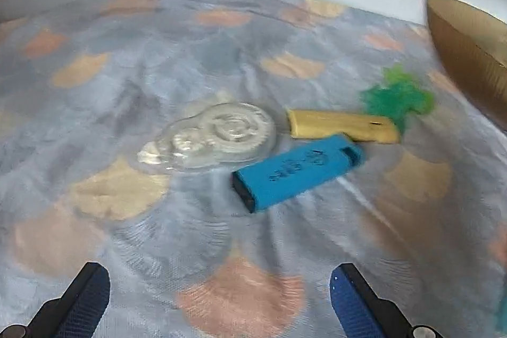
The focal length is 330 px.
Q1. Please work out how wide the blue lighter @ x=263, y=184 is.
A1. 0.024 meters

Q2. Please tell me the depth of the blue lighter @ x=263, y=184 as seen from the camera.
A2. 0.168 meters

